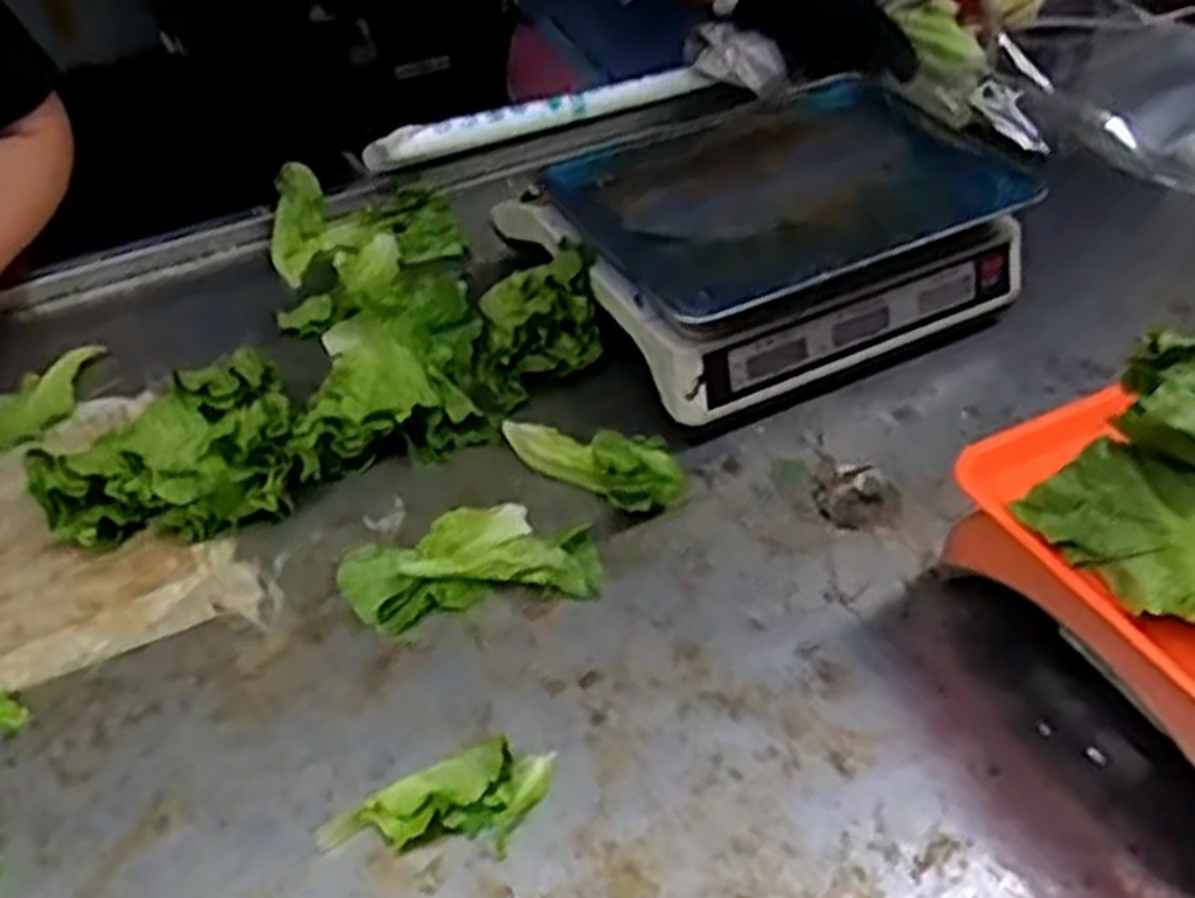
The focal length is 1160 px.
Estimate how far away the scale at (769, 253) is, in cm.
94.5
